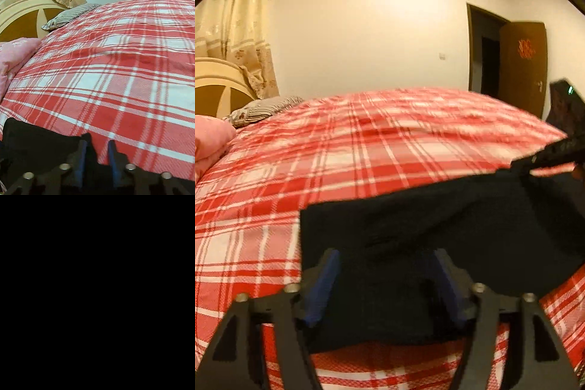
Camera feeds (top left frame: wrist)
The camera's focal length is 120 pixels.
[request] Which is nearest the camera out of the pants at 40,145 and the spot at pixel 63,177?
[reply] the spot at pixel 63,177
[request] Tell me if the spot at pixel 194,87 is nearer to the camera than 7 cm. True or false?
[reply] false
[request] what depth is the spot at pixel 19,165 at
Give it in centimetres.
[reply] 14.4 cm
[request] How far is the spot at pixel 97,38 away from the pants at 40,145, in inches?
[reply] 13.1 in
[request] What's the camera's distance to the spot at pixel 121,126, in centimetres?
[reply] 14.3 cm
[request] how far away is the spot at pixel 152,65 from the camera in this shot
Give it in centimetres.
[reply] 18.9 cm
